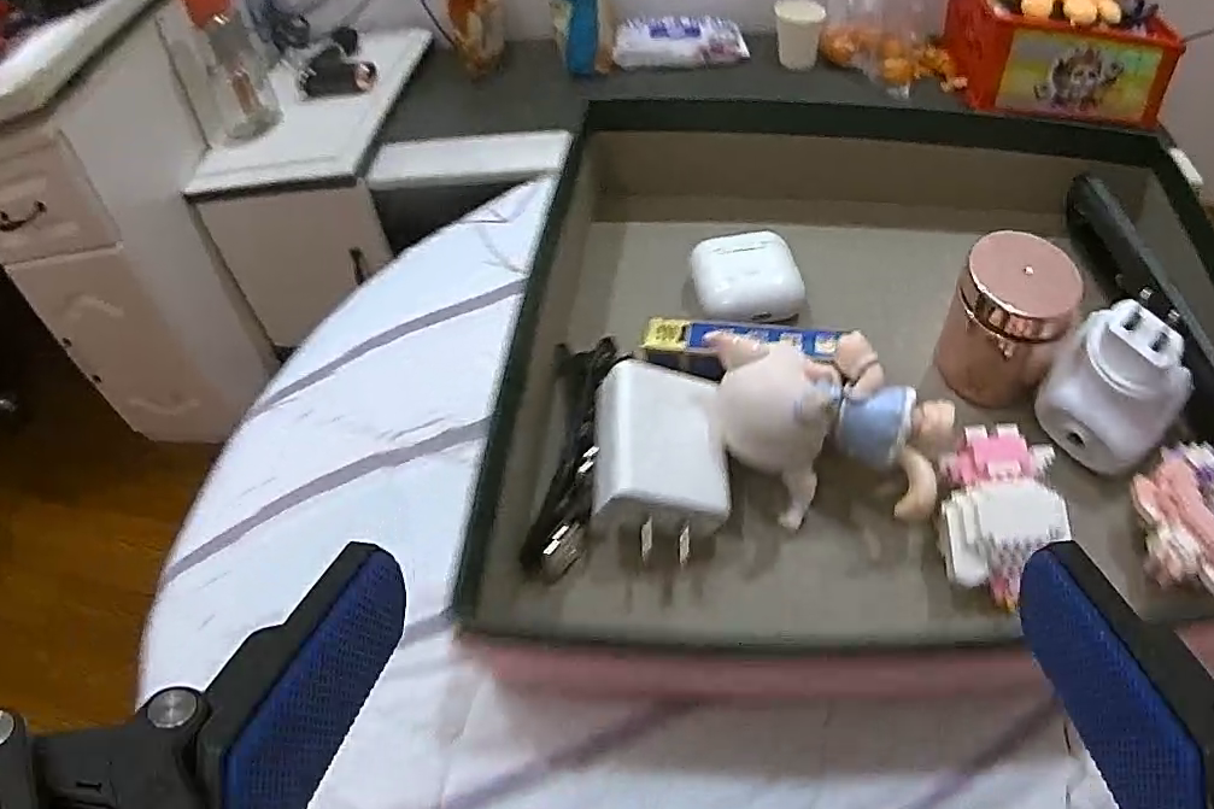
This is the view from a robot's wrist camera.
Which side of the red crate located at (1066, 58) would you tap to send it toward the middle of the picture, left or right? right
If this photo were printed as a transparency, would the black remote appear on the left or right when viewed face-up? right
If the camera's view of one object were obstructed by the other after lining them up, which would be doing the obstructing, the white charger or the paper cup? the white charger
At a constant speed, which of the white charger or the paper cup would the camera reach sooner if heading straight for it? the white charger
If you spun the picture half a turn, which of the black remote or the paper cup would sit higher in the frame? the black remote
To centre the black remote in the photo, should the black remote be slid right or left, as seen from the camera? left
